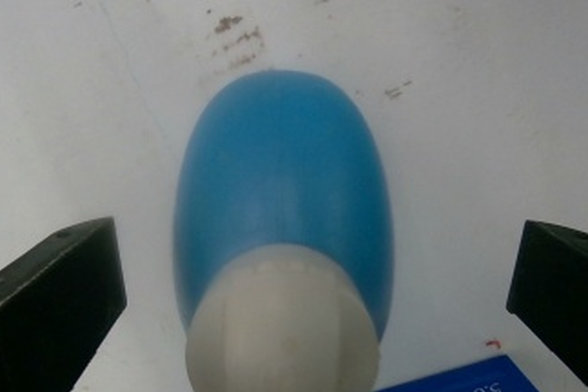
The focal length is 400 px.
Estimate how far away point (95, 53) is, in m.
0.228
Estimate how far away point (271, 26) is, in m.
0.223
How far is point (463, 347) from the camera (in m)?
0.275
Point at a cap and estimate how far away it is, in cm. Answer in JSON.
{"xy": [282, 343], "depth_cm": 5.8}
